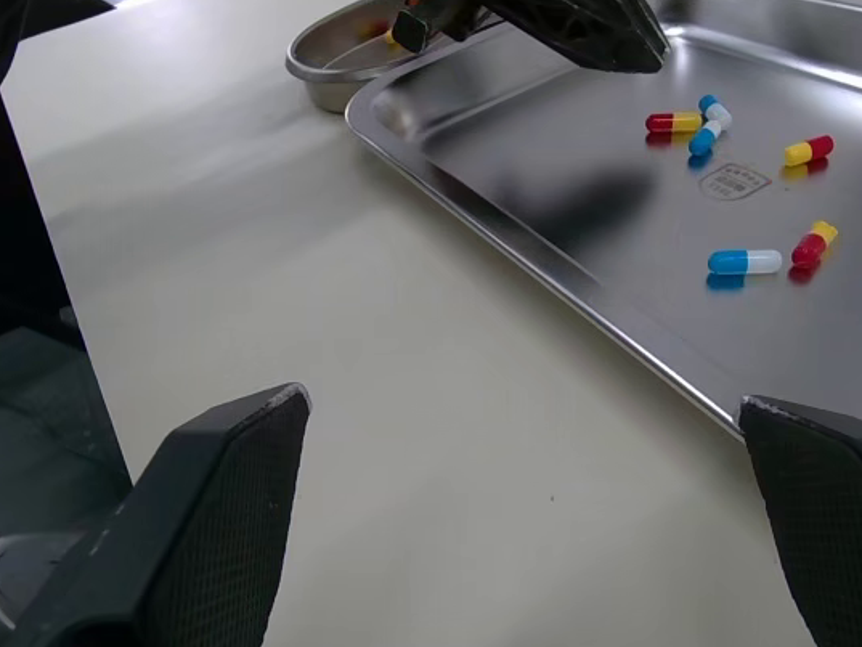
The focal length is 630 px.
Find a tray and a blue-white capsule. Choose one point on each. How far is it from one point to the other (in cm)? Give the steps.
Tray: pixel (525, 140), depth ≈ 28.0 cm
Blue-white capsule: pixel (727, 260), depth ≈ 19.4 cm
Difference in the image plane ≈ 8.9 cm
Depth difference = 28.0 − 19.4 = 8.6 cm
Straight-line distance = √(difference in the image plane² + depth difference²) = √(8.9² + 8.6²) = 12.4 cm
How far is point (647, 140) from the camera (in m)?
0.264
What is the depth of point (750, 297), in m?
0.192
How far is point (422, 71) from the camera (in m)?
0.288
